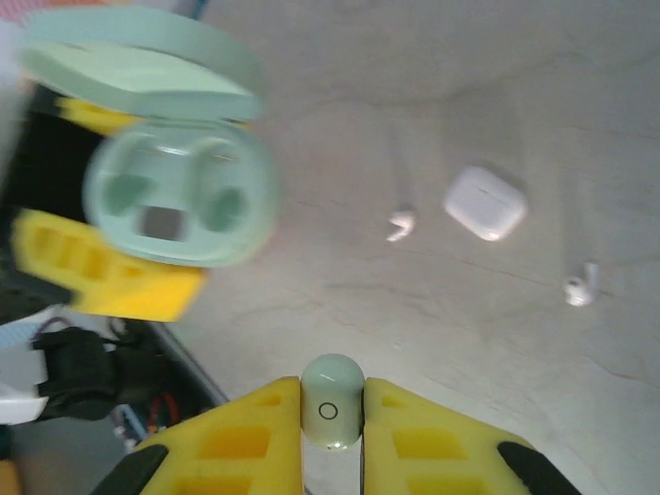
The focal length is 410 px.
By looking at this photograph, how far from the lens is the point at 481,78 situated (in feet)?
1.152

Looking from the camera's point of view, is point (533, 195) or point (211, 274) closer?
point (533, 195)

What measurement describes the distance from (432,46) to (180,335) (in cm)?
43.3

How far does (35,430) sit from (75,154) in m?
0.720

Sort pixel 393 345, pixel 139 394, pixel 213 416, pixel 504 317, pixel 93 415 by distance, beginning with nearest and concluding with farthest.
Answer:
pixel 213 416 < pixel 504 317 < pixel 393 345 < pixel 93 415 < pixel 139 394

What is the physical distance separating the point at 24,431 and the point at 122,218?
0.797 meters

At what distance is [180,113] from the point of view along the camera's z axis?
4.34 inches

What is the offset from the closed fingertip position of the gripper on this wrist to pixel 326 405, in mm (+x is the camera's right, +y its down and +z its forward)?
(-1, -2, -8)

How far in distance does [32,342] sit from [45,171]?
347 mm

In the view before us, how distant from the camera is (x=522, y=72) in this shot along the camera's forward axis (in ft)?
1.091

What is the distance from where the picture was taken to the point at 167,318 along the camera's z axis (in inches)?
5.27

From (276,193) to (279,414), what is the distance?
0.054 meters

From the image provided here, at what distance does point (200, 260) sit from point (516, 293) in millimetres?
270

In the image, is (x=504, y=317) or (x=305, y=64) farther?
(x=305, y=64)

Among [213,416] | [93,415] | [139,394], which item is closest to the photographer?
[213,416]

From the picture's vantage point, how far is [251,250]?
10.6 cm

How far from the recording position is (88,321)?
2.078ft

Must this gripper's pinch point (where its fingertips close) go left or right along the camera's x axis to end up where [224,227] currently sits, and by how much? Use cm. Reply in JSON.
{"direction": "left", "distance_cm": 2.7}

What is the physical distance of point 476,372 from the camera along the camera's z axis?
1.024ft

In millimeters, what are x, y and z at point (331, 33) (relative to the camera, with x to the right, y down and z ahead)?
(7, -245, 457)

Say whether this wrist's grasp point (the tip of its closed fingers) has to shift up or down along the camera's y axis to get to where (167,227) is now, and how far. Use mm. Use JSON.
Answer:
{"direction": "up", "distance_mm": 41}

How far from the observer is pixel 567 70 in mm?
313

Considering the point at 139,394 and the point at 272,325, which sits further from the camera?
the point at 139,394

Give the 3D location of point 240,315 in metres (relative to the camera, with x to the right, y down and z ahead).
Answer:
(-0.096, 0.075, 0.459)

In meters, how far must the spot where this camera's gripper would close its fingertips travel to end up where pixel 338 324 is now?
0.297

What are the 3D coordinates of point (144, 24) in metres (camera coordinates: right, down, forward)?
(-0.034, -0.043, 0.077)

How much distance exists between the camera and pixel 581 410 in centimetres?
27.2
